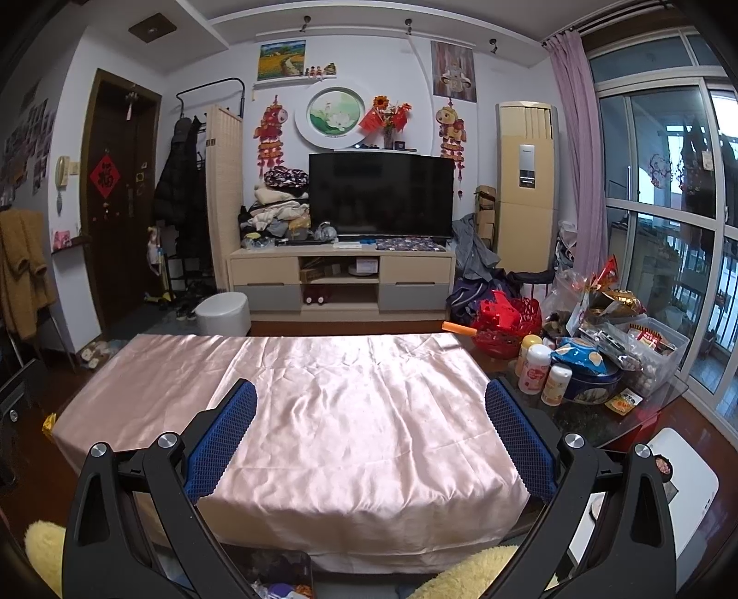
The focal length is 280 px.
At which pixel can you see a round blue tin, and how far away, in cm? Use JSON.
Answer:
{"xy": [592, 384], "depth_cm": 44.7}

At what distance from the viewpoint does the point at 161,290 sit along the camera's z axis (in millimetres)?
2039

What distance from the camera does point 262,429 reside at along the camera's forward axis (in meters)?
0.448

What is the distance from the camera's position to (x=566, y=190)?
1688 millimetres

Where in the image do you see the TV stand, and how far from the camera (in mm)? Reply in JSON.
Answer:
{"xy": [341, 281], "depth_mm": 1816}

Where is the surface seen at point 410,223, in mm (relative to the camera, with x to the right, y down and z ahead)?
(316, -591, 2035)

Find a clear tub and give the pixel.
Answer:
(664, 349)

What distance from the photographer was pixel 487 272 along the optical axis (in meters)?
1.794

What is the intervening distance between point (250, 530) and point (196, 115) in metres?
2.752

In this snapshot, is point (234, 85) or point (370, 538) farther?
point (234, 85)

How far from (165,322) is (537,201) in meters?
2.849

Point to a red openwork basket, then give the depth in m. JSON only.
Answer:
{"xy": [507, 322], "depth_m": 0.665}

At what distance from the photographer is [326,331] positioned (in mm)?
1737

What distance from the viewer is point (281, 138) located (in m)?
1.895

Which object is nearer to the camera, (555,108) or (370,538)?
(370,538)

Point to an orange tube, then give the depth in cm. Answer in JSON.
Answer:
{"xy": [458, 328], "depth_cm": 69.8}

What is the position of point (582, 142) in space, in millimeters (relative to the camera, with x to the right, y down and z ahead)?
(1432, -1073, 1253)

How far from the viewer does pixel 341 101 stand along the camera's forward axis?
1824 millimetres

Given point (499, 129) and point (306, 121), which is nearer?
point (499, 129)

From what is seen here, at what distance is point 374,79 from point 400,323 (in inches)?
76.63

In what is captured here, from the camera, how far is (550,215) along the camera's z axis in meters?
1.625

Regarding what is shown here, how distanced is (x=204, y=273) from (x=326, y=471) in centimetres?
211.8

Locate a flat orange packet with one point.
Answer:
(622,401)
